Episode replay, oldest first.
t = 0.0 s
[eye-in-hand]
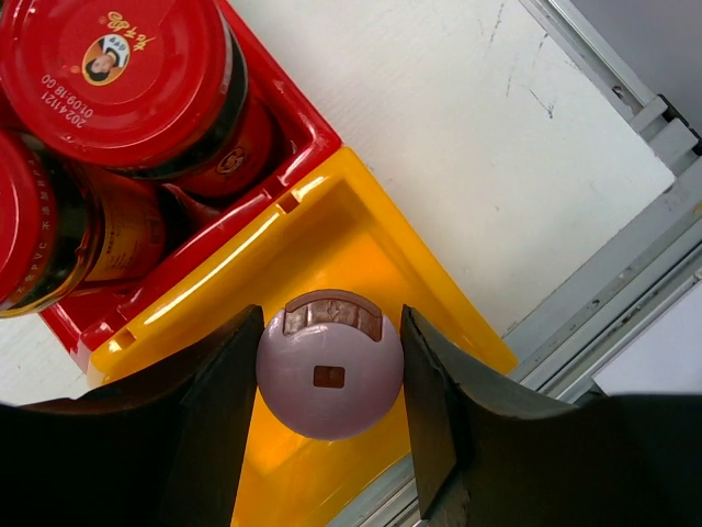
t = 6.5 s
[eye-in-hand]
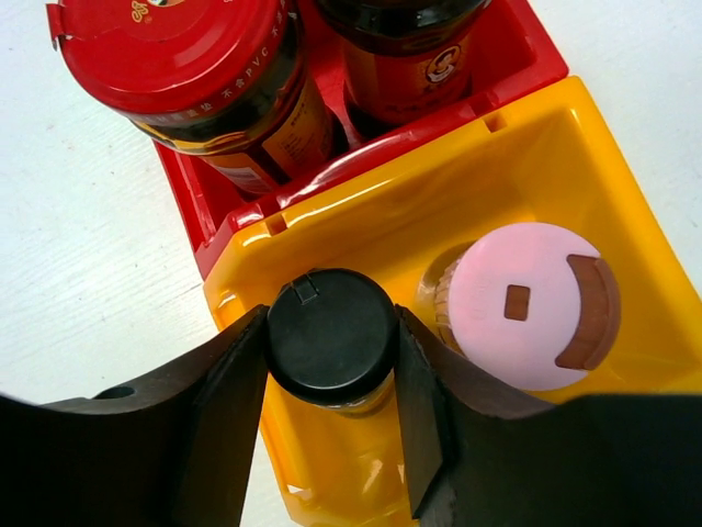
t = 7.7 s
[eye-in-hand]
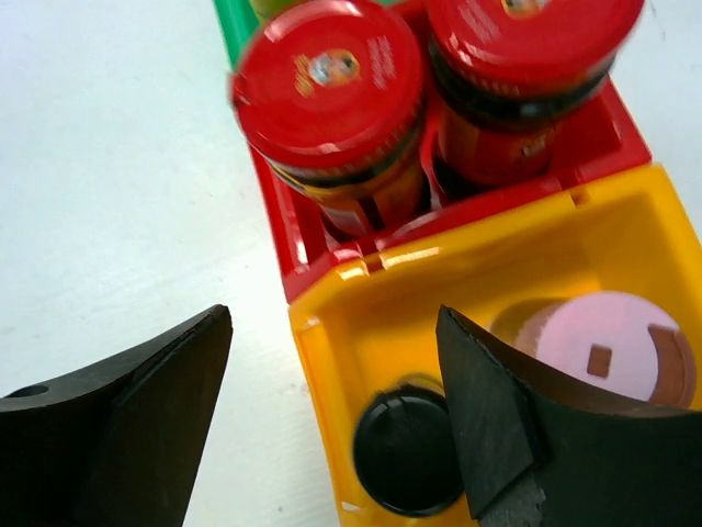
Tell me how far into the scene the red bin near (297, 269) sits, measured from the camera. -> 230 mm.
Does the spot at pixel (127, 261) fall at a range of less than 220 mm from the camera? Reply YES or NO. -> NO.
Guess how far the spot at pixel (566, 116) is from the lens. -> 156 mm.
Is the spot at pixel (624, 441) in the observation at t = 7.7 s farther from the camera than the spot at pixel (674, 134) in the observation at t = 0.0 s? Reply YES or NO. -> NO.
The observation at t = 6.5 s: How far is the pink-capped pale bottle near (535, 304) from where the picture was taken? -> 116 mm.
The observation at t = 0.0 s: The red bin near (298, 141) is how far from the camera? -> 195 mm.
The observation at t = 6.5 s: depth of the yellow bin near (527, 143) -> 170 mm.
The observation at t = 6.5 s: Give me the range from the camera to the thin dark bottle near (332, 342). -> 125 mm.
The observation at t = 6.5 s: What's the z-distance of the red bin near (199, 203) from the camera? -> 209 mm.
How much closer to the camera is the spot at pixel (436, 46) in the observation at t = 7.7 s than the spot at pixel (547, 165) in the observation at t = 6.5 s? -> 39 mm.
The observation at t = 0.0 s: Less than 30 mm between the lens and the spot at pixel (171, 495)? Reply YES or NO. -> NO.
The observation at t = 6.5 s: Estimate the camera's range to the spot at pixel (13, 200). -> 274 mm.
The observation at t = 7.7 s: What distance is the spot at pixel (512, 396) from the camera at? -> 83 mm.
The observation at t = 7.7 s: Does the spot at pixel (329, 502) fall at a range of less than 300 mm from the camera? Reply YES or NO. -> YES.
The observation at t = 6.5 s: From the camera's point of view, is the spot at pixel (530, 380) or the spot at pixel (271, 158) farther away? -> The spot at pixel (271, 158).
